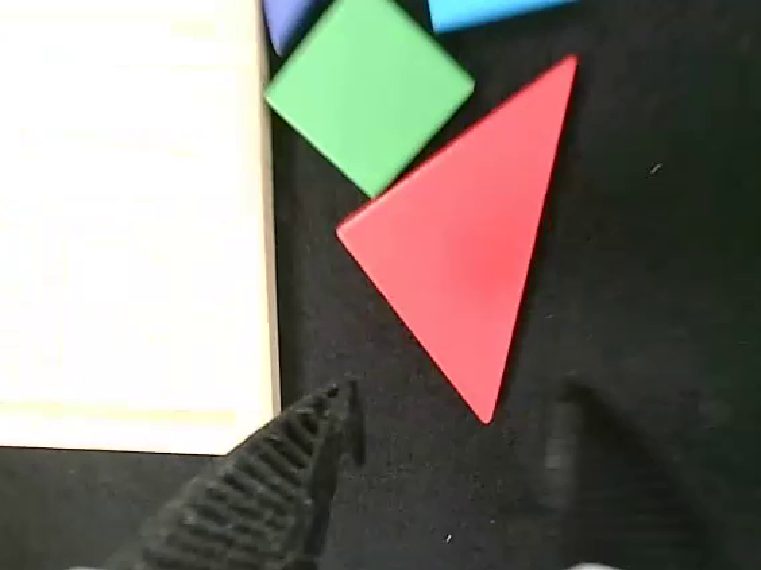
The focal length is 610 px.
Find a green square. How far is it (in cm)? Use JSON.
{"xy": [370, 88], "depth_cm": 14.6}
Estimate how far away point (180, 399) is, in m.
0.176
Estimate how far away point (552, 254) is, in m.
0.163
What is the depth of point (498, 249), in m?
0.158
